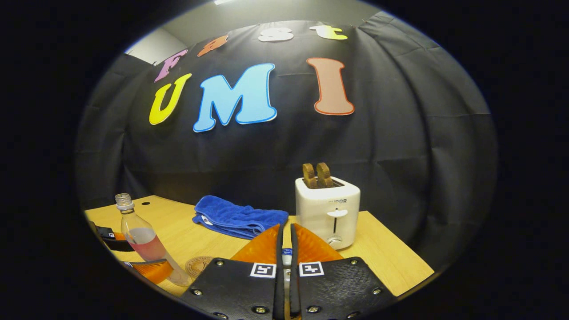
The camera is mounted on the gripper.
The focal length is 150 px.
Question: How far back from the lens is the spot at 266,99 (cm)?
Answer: 43.9

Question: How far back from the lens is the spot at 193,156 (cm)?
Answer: 47.5

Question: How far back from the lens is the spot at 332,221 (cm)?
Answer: 22.6

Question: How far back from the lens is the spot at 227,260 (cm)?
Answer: 6.3

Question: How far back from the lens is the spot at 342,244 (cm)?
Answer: 22.9

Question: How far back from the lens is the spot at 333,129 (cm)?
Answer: 45.1

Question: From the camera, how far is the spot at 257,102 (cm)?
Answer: 44.1

